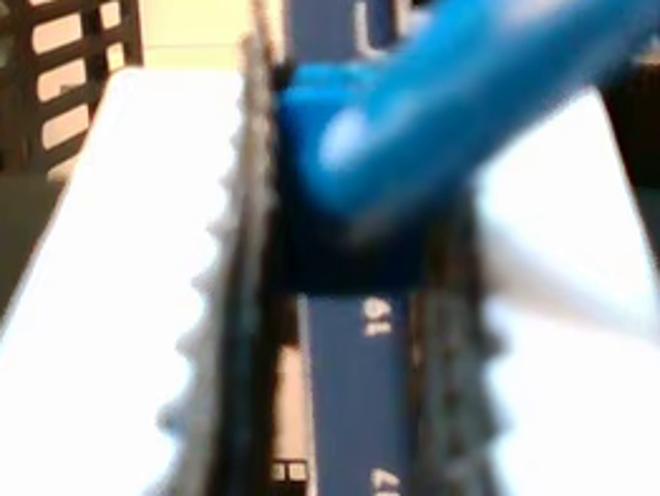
Q: How far is the spot at (641, 117) from where the picture was taken in millimeters?
A: 121
Q: i need the depth for the spot at (192, 215)
Give it in millimeters.
A: 90
Q: What's the depth of the spot at (563, 154) in this frame in millimeters?
A: 96
Q: What's the depth of the spot at (154, 260) in this frame in millimeters?
A: 85
Q: I'd like the distance from the camera to the spot at (61, 275). Give it in millimeters.
A: 84
